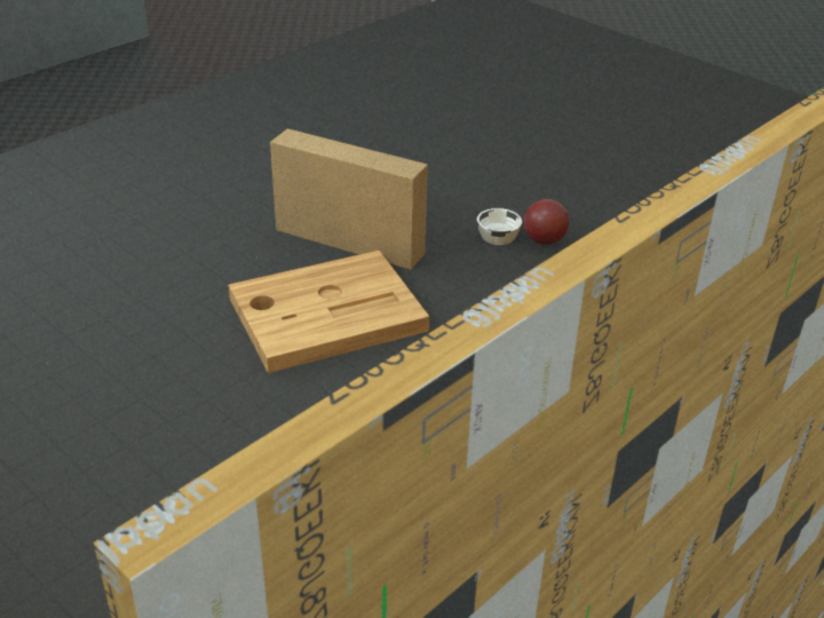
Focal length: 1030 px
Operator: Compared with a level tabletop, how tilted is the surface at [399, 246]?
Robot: 90°.
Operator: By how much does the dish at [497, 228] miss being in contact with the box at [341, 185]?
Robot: 7.7 cm.
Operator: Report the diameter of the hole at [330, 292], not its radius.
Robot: 2.8 cm.
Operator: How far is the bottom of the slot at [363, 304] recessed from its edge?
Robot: 0.6 cm.
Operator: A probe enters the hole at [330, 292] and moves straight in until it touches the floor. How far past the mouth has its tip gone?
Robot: 0.6 cm.
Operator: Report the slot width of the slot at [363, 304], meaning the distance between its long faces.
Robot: 2.1 cm.
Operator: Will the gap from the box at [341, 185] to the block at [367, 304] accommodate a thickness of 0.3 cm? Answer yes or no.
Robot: Yes.
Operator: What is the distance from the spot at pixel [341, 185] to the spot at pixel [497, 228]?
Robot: 22.0 cm.
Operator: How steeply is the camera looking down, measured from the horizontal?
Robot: 37°.
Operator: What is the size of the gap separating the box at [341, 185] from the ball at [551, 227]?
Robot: 12.9 cm.
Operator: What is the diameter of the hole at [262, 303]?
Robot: 2.8 cm.
